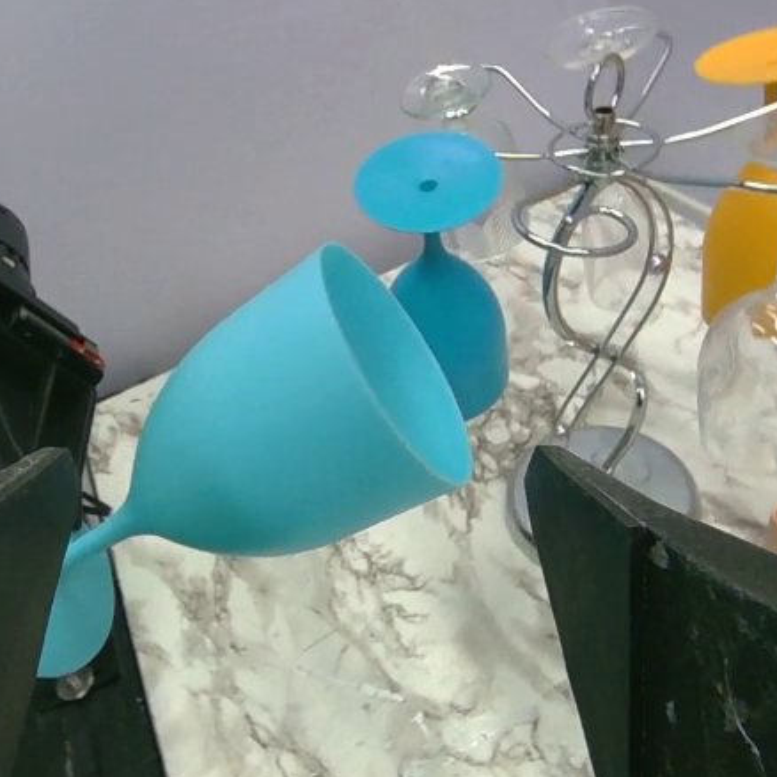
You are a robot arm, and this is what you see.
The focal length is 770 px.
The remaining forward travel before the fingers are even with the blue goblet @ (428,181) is 0.243 m.
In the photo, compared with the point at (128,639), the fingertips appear higher.
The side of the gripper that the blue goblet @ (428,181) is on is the right.
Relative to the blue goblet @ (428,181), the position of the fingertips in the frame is lower.
